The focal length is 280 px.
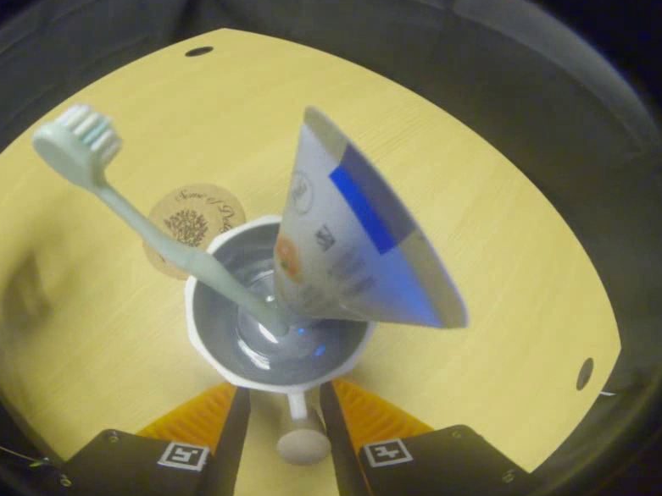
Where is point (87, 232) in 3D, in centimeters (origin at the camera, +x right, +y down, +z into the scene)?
(-24.7, -2.3, 19.8)

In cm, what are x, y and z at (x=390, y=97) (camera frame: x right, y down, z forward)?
(9.2, -23.5, 32.1)

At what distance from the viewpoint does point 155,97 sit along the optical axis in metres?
0.282

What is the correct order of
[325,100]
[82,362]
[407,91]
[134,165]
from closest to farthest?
[82,362] < [134,165] < [325,100] < [407,91]

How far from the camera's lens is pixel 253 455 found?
150mm

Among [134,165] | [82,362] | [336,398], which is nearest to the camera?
[336,398]

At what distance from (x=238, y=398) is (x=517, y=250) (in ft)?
0.980

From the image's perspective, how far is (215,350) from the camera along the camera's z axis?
0.099 metres

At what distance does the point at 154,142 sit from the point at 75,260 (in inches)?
6.99

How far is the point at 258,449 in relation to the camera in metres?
0.153

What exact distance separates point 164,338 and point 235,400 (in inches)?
4.47

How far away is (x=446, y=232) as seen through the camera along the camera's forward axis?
0.802 ft

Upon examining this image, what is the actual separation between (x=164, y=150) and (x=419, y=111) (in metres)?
0.326

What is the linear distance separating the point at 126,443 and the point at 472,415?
0.259m

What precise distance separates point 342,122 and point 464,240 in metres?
0.195

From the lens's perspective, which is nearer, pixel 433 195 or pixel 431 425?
pixel 431 425

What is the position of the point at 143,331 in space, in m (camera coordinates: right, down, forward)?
(-0.152, 0.078, 0.176)

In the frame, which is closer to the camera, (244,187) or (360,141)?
(244,187)

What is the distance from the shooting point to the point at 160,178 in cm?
23.2

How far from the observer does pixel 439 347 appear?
202mm

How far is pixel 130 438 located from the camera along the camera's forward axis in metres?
0.051

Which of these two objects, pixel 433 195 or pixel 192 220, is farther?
pixel 433 195

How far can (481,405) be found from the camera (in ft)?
0.604
